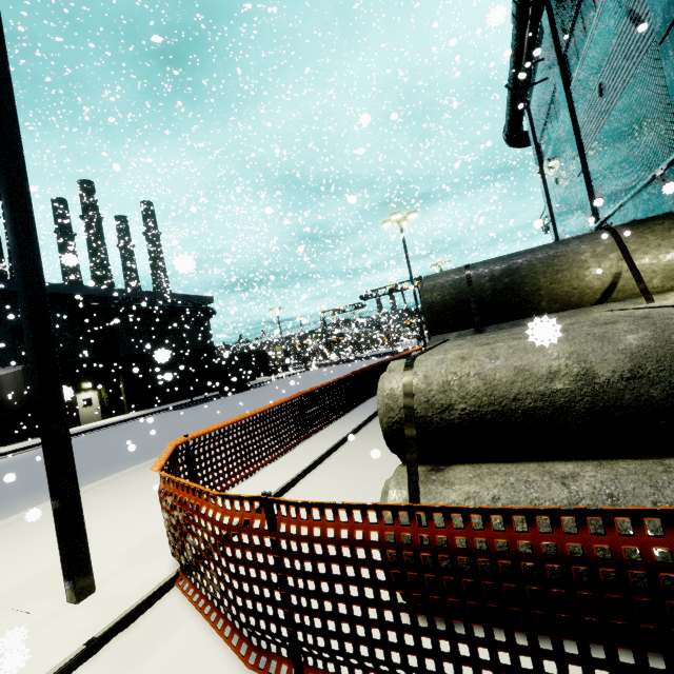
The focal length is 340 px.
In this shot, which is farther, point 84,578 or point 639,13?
point 639,13

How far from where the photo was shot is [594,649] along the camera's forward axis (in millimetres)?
2049

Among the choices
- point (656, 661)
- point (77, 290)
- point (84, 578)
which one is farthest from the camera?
point (77, 290)

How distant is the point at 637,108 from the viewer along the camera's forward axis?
379 inches

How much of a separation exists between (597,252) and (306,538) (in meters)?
8.68

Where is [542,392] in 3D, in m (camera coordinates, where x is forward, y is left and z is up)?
(2.56, -1.57, -0.42)

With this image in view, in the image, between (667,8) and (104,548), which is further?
(667,8)

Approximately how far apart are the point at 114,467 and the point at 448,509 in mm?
11709

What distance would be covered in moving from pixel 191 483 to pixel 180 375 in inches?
995

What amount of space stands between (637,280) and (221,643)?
8.89m

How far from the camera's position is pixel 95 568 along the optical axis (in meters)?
3.88

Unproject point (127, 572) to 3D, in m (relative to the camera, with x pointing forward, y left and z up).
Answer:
(3.65, 2.27, -2.55)

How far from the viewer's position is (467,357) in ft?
9.95

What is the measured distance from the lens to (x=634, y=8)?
8.80m

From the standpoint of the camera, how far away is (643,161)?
988 cm

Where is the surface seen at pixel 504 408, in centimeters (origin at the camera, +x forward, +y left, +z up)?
(266, -133, -56)

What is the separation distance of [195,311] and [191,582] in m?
34.9

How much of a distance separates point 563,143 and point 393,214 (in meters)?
9.26

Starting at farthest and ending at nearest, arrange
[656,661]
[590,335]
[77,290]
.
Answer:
[77,290], [590,335], [656,661]

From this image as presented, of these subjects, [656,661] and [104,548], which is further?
[104,548]

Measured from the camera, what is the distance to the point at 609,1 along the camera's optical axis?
9922mm

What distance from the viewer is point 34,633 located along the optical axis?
9.71 ft

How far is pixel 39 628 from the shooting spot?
9.89 ft
